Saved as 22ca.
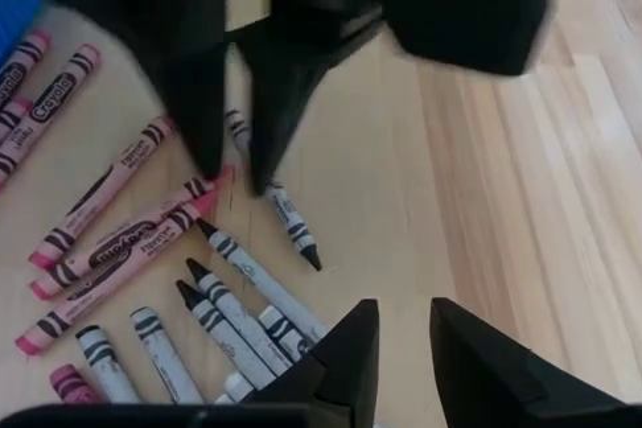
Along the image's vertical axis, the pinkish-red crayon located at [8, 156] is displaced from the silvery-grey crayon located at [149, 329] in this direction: up.
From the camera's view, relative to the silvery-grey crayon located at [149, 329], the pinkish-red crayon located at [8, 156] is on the left.
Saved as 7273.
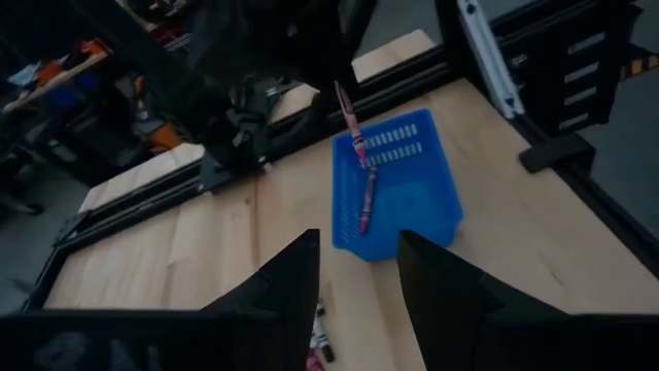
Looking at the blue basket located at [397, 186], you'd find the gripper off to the left in this shot.
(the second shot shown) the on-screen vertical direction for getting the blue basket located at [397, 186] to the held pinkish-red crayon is up
